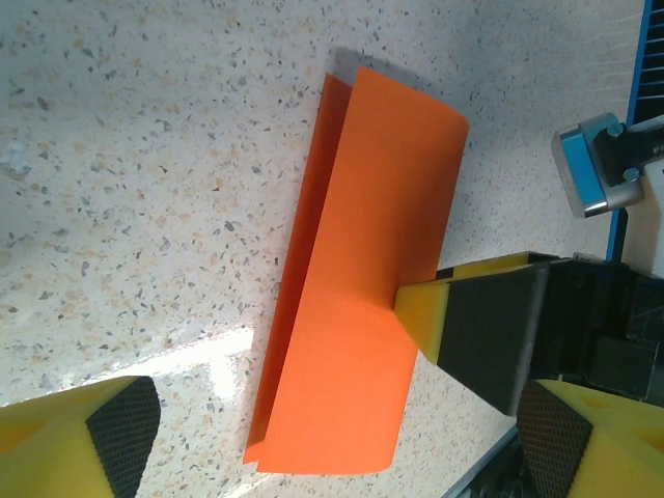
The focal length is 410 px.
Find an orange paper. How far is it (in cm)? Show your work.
Location: (377, 194)
Endpoints: (315, 473), (401, 84)
Apparent size = √((401 - 315)² + (473 - 84)²) = 398 px
Physical size ≈ 20.1 cm
Depth = focal length × physical size / apparent size = 410 × 20.1 / 398 = 20.7 cm
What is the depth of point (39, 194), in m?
0.122
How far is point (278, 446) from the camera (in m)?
0.194
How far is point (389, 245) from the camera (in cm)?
20.5
